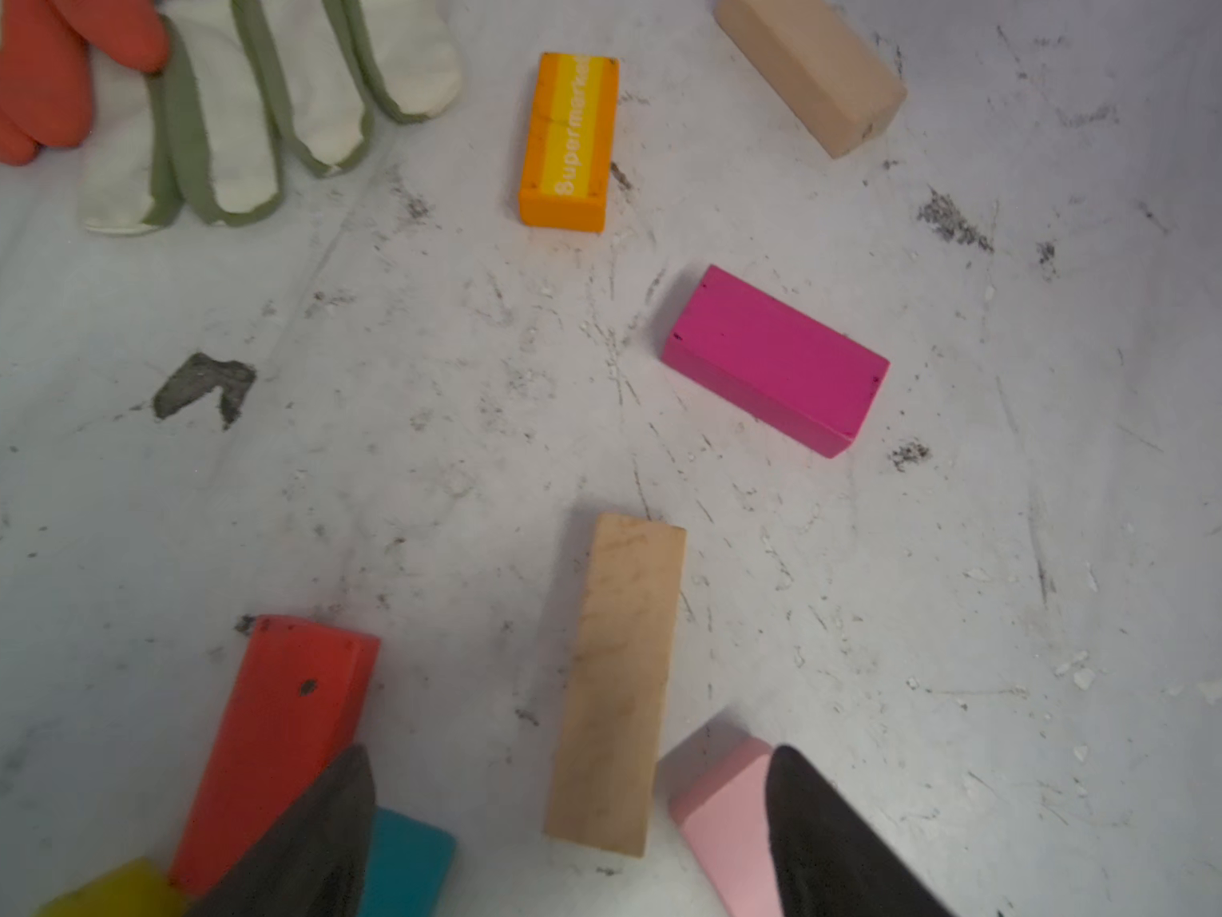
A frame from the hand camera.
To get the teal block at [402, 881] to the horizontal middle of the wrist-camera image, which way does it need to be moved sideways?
right
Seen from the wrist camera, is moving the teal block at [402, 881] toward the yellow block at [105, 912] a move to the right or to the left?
left
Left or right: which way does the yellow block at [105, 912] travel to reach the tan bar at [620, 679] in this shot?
right
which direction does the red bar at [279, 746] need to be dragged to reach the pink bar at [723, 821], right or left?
right
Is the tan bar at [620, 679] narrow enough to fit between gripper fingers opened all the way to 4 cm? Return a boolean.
true
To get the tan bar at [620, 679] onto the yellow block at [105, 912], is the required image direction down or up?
down
